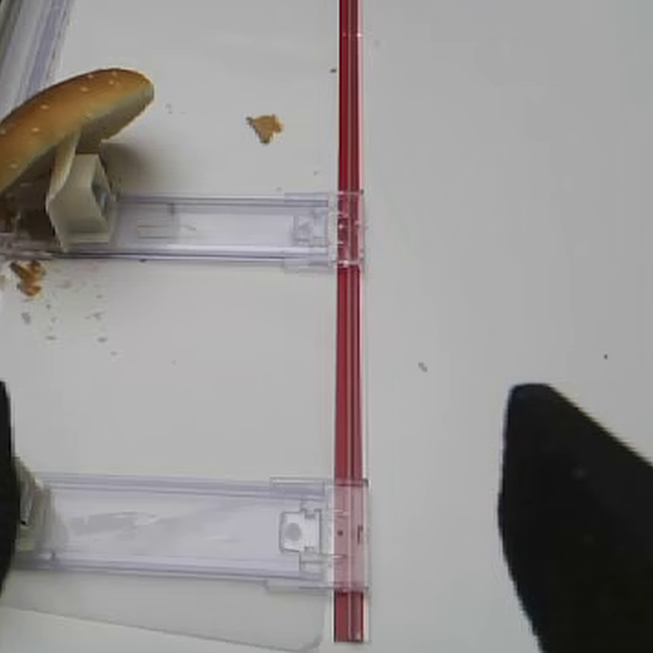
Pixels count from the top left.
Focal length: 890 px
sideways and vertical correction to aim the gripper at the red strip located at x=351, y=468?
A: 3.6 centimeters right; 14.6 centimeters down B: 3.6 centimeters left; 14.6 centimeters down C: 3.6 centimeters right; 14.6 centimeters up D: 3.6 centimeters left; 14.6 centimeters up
A: 3.6 centimeters right; 14.6 centimeters down
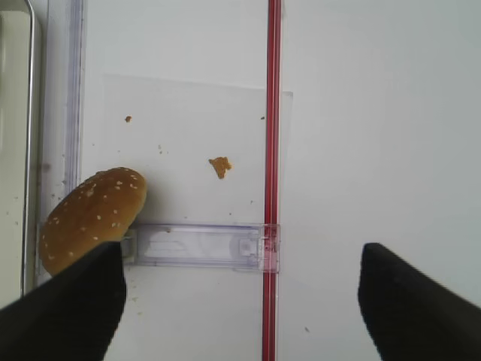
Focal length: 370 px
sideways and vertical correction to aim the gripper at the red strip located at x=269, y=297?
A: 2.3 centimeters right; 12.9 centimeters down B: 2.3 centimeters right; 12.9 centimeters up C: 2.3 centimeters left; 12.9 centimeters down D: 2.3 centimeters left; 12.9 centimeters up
A: 2.3 centimeters right; 12.9 centimeters down
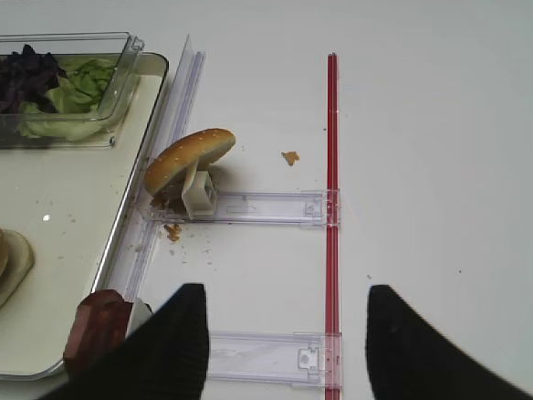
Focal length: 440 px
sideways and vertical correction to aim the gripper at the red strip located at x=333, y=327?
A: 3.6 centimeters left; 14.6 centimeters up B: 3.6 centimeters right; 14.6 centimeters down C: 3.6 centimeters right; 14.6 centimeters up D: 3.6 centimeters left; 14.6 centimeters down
B: 3.6 centimeters right; 14.6 centimeters down
